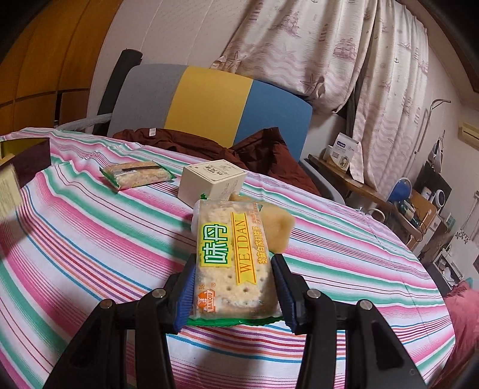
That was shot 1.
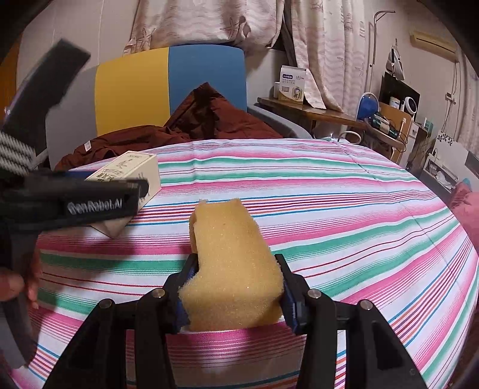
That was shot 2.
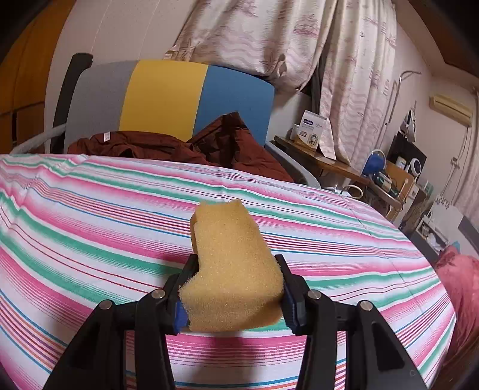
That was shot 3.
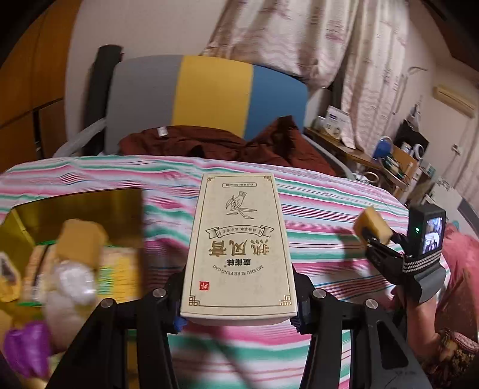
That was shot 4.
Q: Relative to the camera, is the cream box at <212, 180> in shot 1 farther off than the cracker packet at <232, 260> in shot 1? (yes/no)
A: yes
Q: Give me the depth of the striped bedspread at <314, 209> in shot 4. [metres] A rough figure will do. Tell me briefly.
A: Close to 0.37 meters.
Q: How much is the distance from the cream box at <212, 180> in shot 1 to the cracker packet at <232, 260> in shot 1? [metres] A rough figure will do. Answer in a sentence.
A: The distance is about 0.14 meters.
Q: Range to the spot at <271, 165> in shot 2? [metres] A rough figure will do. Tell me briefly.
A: Around 0.28 meters.
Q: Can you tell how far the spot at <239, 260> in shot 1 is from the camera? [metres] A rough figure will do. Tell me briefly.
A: Depth: 0.11 meters.
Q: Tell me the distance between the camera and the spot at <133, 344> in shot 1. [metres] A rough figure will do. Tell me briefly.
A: Approximately 0.08 meters.
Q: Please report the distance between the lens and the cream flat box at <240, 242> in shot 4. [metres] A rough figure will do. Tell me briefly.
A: Somewhere near 0.09 meters.
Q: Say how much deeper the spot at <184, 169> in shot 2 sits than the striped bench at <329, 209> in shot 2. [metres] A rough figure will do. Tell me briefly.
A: Something like 0.06 meters.
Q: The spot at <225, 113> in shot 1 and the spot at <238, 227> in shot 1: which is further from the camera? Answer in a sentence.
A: The spot at <225, 113> in shot 1 is the more distant one.
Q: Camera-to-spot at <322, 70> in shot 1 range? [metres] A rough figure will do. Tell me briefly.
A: About 0.72 meters from the camera.
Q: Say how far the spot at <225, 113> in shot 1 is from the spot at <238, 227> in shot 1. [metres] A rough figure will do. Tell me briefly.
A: approx 0.87 meters
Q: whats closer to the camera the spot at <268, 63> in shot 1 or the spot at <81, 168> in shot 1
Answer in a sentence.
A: The spot at <81, 168> in shot 1 is closer.
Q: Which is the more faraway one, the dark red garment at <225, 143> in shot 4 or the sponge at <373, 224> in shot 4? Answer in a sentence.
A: I think the dark red garment.
